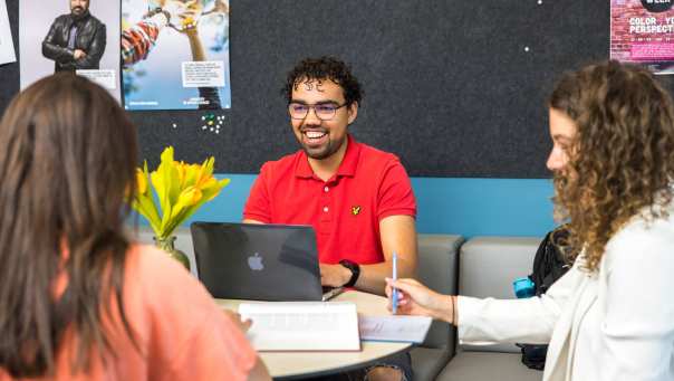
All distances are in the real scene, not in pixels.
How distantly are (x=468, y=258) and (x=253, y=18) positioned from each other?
4.11 ft

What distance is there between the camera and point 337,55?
10.1 ft

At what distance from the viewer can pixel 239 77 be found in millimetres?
3221

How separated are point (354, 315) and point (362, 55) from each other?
149 centimetres

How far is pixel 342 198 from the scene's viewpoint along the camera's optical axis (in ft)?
8.30

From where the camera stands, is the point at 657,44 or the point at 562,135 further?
the point at 657,44

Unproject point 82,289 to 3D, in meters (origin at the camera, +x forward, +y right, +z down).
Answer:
(0.96, -0.30, 0.12)

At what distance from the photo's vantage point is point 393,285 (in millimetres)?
1809

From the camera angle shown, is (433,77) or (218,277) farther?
(433,77)

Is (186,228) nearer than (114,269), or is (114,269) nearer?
(114,269)

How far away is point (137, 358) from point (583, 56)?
218cm

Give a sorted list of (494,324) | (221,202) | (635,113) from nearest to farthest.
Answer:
(635,113) → (494,324) → (221,202)

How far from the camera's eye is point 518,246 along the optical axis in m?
2.68

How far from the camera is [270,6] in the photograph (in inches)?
125

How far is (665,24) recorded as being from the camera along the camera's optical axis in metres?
2.71

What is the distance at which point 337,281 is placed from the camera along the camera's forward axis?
6.97 ft

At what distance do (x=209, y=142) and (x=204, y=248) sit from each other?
4.24 ft

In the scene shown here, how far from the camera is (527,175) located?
114 inches

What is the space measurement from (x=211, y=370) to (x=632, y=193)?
84 cm

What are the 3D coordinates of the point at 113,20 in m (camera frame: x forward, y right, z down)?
(3.38, -0.91, -0.69)

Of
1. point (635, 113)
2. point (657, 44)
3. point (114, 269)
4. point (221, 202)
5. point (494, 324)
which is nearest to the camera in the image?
point (114, 269)

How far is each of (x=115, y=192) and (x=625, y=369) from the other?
0.94 m

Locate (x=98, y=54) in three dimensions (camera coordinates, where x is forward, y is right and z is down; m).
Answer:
(3.41, -0.98, -0.56)
